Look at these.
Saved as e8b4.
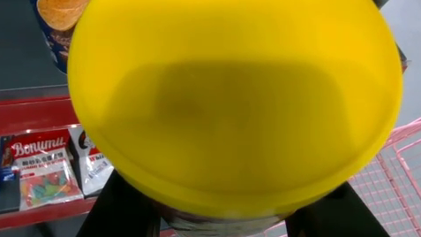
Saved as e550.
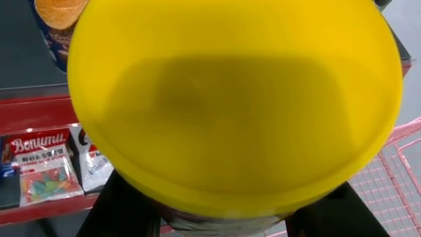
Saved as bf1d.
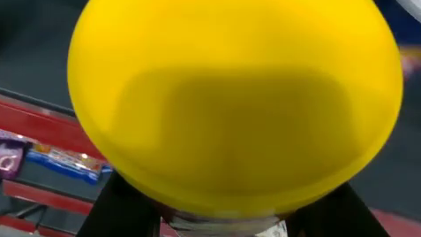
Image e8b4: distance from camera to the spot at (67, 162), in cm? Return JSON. {"answer_cm": 63.7}
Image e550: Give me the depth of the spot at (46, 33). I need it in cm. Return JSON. {"answer_cm": 25.0}
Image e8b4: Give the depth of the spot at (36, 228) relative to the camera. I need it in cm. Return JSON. {"answer_cm": 93.5}
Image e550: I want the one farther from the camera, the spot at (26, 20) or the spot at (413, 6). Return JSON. {"answer": "spot at (413, 6)"}
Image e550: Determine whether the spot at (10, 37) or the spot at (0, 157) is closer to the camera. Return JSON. {"answer": "spot at (10, 37)"}
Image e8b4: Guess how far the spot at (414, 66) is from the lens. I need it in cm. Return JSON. {"answer_cm": 195.1}
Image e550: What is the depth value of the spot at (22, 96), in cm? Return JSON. {"answer_cm": 28.0}
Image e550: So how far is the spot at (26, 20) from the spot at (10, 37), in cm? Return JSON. {"answer_cm": 2.9}
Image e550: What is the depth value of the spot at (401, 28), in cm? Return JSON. {"answer_cm": 205.1}
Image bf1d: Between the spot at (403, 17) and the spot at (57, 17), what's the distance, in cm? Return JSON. {"answer_cm": 35.6}
